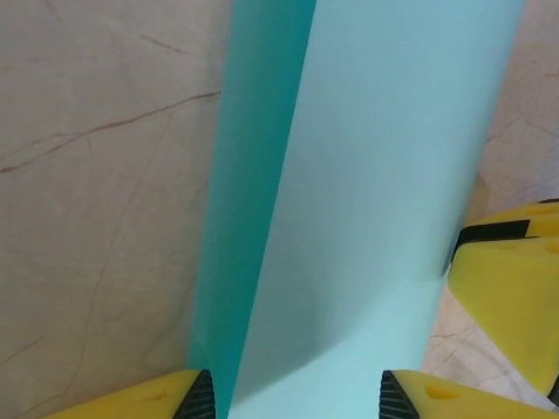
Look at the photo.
Is the surface at 13,145 farther from the camera than the sheet @ 369,171?
Answer: No.
Tell me how far into the scene the surface at 165,29 sits, measured from the camera.
Answer: 7.0 centimeters.
distance from camera to the surface at 366,178?
Answer: 10.5 centimeters.
How far away from the viewer does the surface at 97,389 sit?
Answer: 8.1 centimeters.
Tell me the distance from the viewpoint to the surface at 451,153.
Answer: 12.6 centimeters.
